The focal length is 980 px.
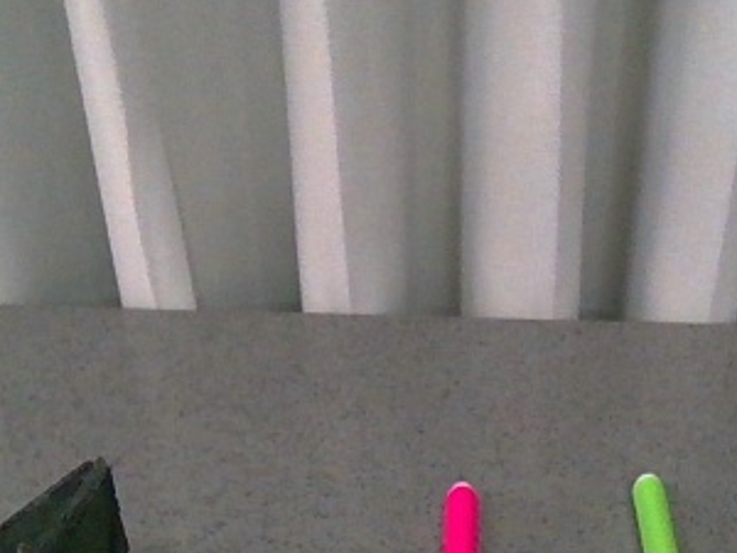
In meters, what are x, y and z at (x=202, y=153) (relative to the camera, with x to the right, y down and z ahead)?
(-0.105, -0.078, 0.630)

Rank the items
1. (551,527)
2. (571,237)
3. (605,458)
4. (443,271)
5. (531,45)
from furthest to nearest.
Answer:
1. (443,271)
2. (571,237)
3. (531,45)
4. (605,458)
5. (551,527)

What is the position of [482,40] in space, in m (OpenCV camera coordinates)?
(0.067, -0.138, 0.569)

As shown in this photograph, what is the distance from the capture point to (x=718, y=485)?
48.8 centimetres

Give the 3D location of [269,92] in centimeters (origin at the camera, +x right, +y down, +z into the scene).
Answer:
(-6.2, -11.7, 62.6)

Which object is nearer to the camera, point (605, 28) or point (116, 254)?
point (605, 28)

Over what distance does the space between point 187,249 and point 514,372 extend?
22.9 cm

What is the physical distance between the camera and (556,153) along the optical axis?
0.581 meters

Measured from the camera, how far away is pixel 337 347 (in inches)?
24.31

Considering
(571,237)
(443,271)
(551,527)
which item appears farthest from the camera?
(443,271)

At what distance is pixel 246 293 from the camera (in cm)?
69.7

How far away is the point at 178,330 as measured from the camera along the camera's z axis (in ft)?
2.101

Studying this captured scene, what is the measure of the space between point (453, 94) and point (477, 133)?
0.113 feet

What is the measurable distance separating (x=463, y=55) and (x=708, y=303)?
0.228 m

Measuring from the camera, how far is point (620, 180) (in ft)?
2.083

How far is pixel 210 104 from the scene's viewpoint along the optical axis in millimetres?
620

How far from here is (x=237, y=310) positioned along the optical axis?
2.163 feet

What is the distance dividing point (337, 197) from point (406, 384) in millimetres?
123

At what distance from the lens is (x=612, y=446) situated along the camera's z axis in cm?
52.0

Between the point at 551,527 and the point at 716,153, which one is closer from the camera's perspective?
the point at 551,527

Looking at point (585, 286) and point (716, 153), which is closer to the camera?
point (716, 153)

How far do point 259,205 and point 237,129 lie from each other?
5.6 centimetres

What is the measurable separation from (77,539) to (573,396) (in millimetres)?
494
